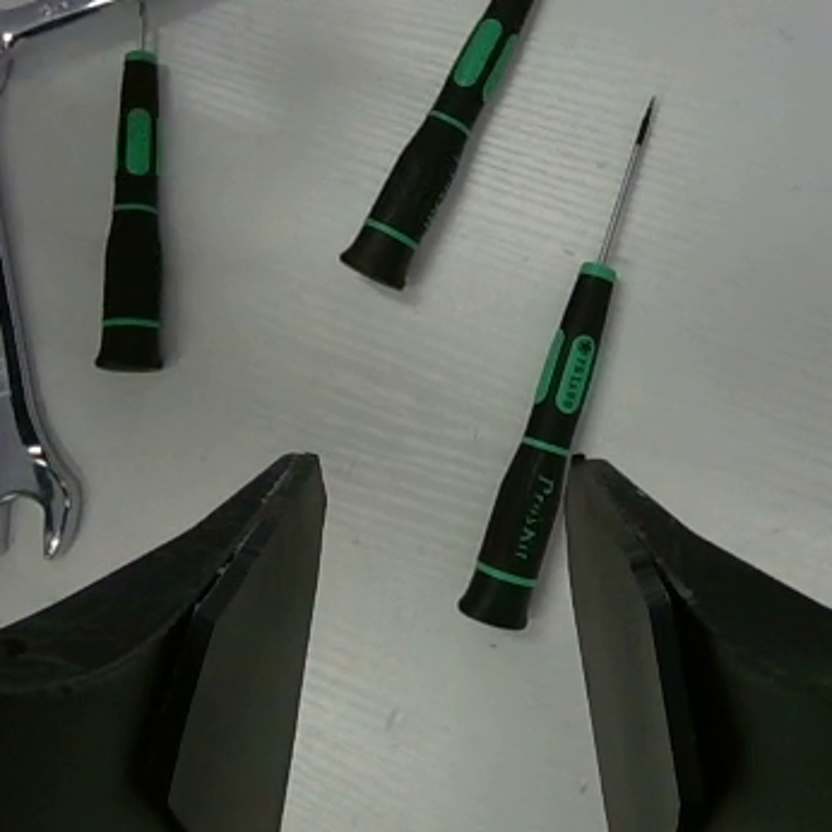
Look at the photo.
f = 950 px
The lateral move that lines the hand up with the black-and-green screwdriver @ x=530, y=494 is 0.9 inches right.
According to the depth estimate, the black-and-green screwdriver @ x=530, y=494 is 9.6 inches from the camera.
